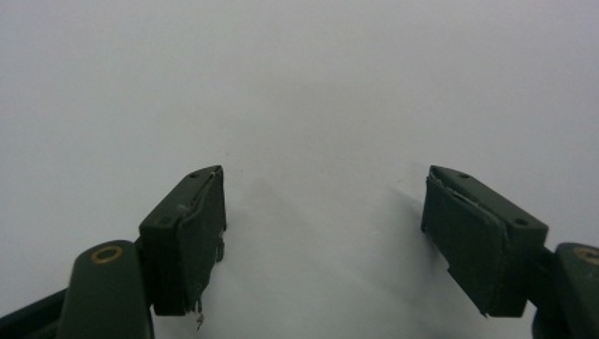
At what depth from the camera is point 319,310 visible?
0.099m

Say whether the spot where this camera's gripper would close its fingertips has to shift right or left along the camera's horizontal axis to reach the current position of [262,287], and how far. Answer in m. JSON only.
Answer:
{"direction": "left", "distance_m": 0.021}

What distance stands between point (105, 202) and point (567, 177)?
0.181 meters

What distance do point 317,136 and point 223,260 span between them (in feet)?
0.201

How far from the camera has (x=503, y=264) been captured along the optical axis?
0.063 metres

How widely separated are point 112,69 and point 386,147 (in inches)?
5.22

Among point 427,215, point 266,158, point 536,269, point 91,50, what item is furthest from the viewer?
point 91,50

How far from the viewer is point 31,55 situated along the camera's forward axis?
14.9 cm

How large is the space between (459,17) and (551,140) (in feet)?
0.278

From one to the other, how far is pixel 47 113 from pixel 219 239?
0.101 metres

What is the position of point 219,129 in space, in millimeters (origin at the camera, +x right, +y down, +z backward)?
(-34, -17, -130)

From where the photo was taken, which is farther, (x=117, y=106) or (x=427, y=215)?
(x=117, y=106)

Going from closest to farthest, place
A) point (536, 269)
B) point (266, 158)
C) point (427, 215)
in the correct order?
1. point (536, 269)
2. point (427, 215)
3. point (266, 158)

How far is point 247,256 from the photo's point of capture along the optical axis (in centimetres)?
10.6

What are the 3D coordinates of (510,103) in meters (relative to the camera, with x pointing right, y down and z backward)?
(0.097, -0.030, -0.140)

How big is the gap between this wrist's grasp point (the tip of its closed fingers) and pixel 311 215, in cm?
1.1

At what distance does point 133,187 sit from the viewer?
11.7cm

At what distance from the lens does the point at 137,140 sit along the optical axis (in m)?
0.127

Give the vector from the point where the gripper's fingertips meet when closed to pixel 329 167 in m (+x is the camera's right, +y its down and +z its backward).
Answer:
(0.003, -0.007, -0.011)

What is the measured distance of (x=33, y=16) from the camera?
0.540 feet

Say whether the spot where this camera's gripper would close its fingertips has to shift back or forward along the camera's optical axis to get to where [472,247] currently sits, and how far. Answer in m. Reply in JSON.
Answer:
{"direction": "back", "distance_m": 0.041}

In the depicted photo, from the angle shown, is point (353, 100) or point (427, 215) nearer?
point (427, 215)

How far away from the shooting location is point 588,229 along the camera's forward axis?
0.369ft

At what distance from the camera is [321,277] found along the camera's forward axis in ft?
0.340

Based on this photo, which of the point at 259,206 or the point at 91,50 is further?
the point at 91,50

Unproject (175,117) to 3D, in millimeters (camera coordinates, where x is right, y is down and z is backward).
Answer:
(-53, -22, -133)

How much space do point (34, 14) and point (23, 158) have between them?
3.80 inches
